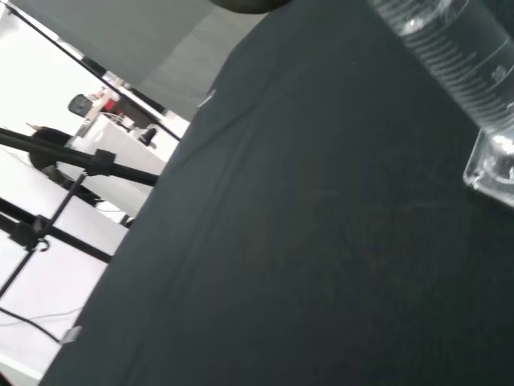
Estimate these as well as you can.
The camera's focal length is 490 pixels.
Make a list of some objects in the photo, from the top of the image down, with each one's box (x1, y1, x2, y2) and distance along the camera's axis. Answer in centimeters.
- clear graduated cylinder: [368, 0, 514, 207]; 16.0 cm
- white desk: [59, 115, 173, 217]; 259.7 cm
- black tripod stand: [0, 129, 158, 298]; 78.4 cm

